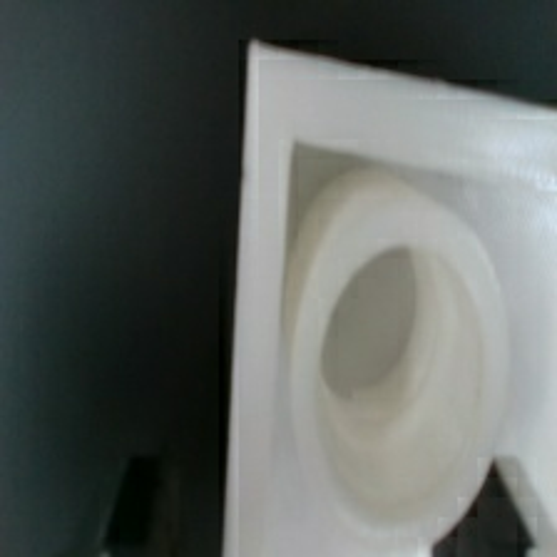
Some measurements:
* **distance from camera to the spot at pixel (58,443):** 0.09 m
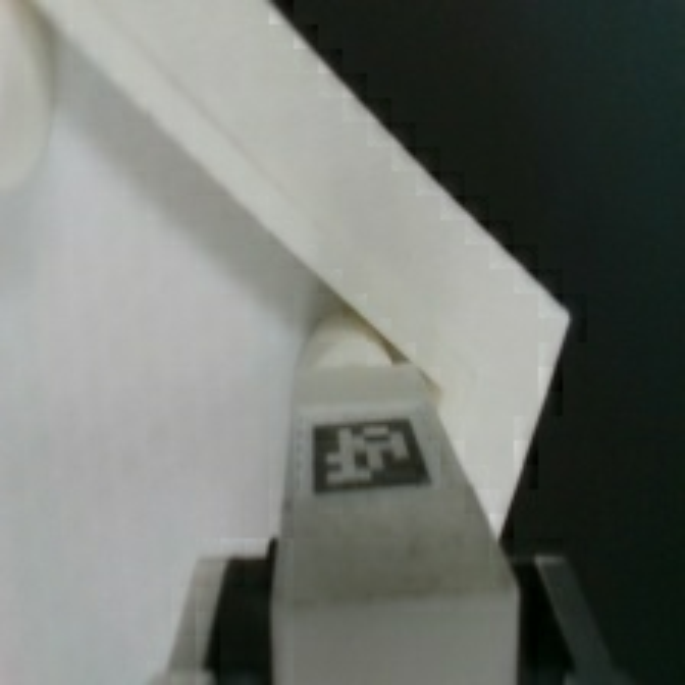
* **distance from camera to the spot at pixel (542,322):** 0.13 m
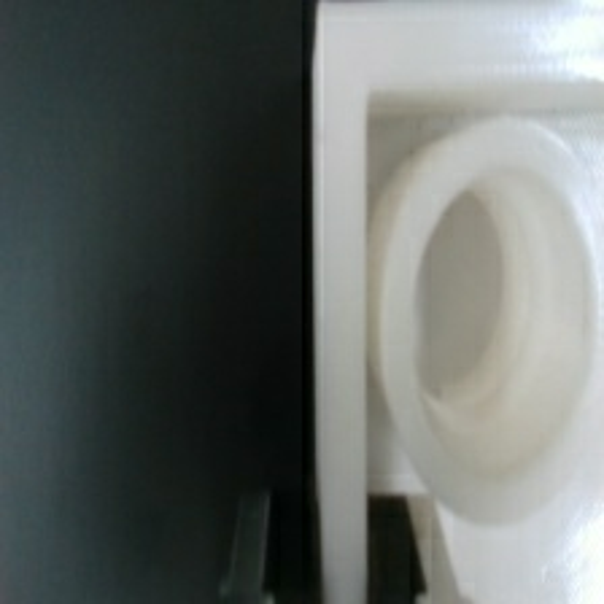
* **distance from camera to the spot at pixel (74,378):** 0.10 m
